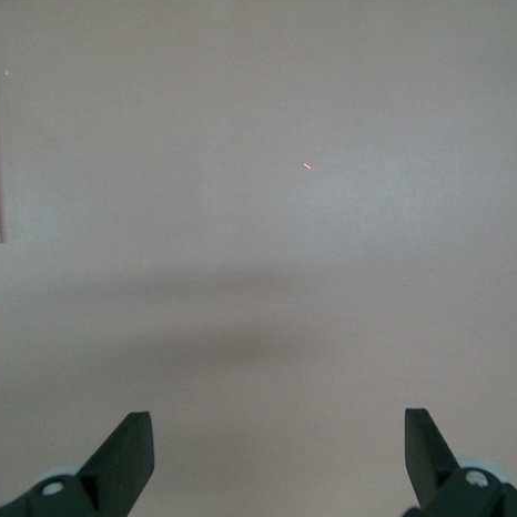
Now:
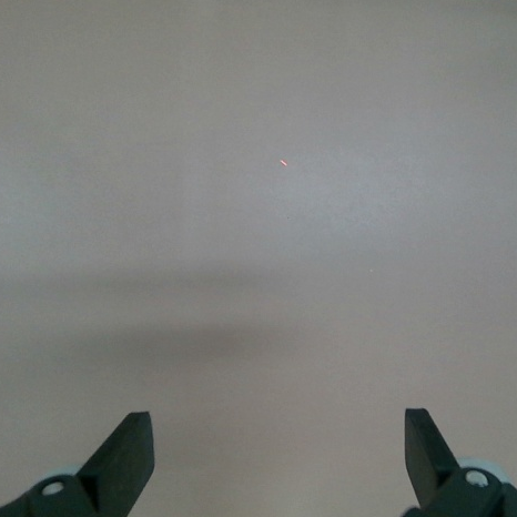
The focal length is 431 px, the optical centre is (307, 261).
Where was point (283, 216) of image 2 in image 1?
[309, 223]
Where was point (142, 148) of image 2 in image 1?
[159, 158]
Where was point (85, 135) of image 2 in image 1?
[102, 148]
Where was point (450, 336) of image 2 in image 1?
[496, 347]
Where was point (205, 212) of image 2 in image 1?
[227, 222]
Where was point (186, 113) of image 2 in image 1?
[204, 119]
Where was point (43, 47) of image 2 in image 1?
[57, 60]
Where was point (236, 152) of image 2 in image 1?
[257, 157]
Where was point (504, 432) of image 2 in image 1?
out of view
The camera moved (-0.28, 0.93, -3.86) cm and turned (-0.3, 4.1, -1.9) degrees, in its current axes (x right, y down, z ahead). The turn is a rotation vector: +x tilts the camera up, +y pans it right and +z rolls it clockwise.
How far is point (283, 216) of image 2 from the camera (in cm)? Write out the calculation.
In image 1: (309, 223)
Lens distortion: small
With the camera's turn undone = (309, 223) rotated by (0.3, -4.1, 1.9) degrees = (279, 220)
Disparity in x = 279 - 283 = -4 px, too small to triangulate
Estimated depth ~ 59.6 cm
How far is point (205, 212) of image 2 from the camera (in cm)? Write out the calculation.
In image 1: (227, 222)
Lens distortion: small
With the camera's turn undone = (227, 222) rotated by (0.3, -4.1, 1.9) degrees = (196, 216)
Disparity in x = 196 - 205 = -9 px, too small to triangulate
Estimated depth ~ 58.7 cm
